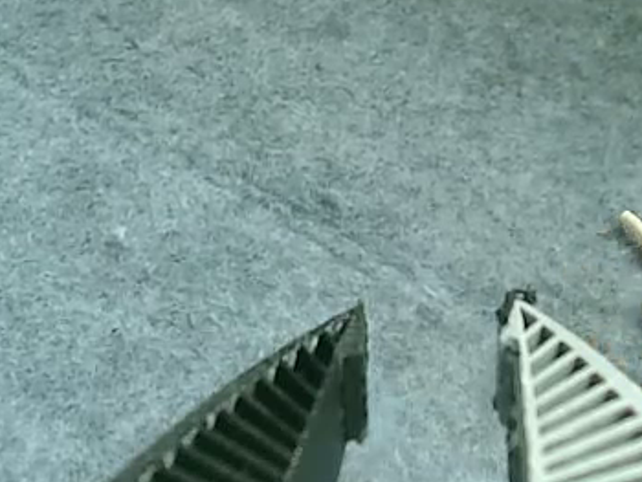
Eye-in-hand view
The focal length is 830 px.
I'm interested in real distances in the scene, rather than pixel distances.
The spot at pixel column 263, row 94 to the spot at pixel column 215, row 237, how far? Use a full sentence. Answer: A string stretched from the spot at pixel column 263, row 94 to the spot at pixel column 215, row 237 would measure 5.1 centimeters.
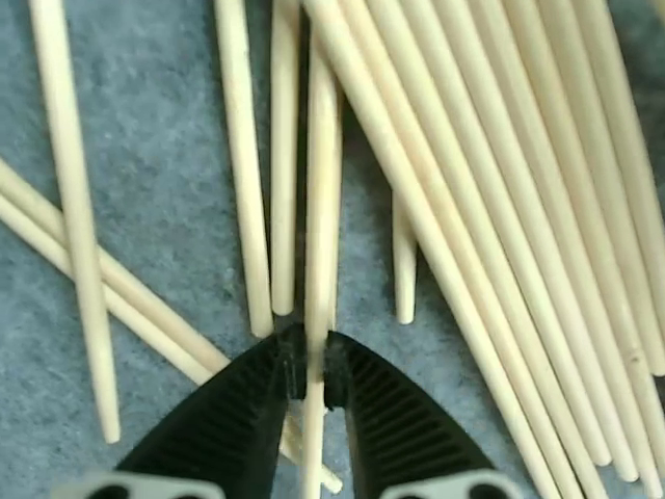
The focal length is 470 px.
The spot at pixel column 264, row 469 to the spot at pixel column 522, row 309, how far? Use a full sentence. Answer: A string stretched from the spot at pixel column 264, row 469 to the spot at pixel column 522, row 309 would measure 7.2 centimeters.
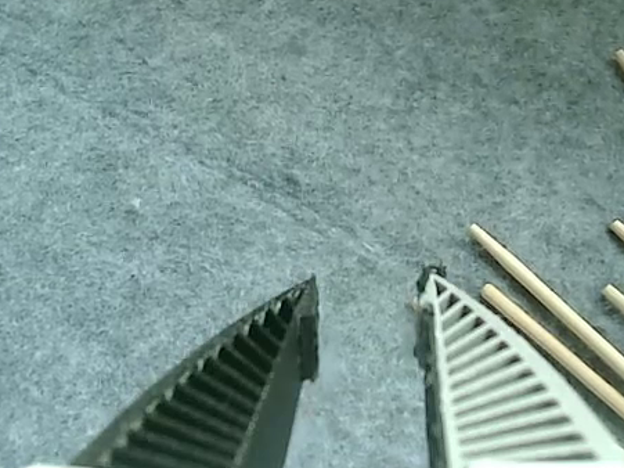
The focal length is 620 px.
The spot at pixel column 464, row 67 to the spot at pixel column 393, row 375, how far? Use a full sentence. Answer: A string stretched from the spot at pixel column 464, row 67 to the spot at pixel column 393, row 375 would measure 13.8 centimeters.
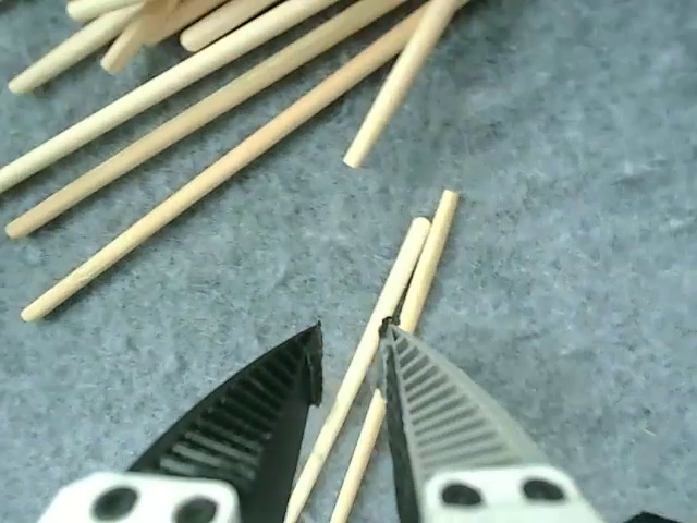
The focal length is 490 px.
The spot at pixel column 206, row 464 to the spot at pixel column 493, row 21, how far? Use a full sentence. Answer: A string stretched from the spot at pixel column 206, row 464 to the spot at pixel column 493, row 21 would measure 12.3 centimeters.
